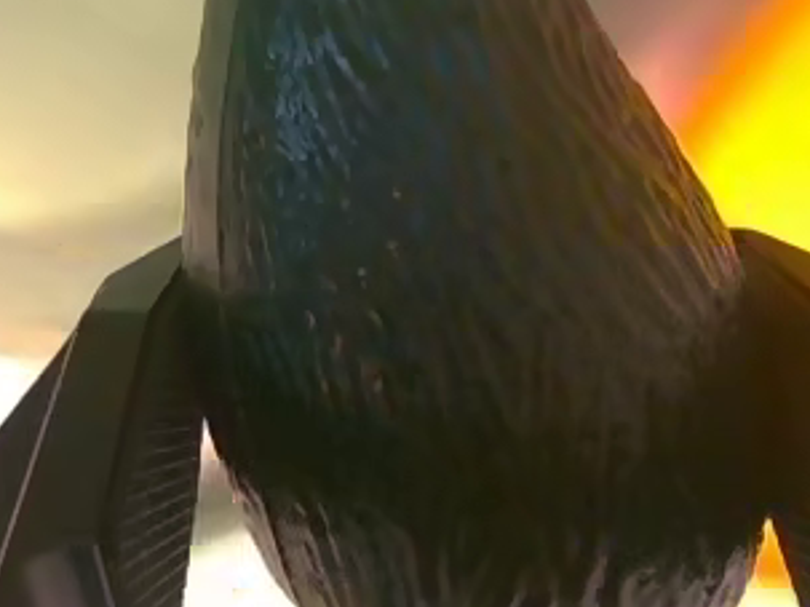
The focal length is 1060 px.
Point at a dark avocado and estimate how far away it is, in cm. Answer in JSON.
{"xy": [461, 258], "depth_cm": 8.9}
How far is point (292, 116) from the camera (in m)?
0.09
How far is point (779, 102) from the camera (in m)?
0.20
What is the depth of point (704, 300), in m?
0.10
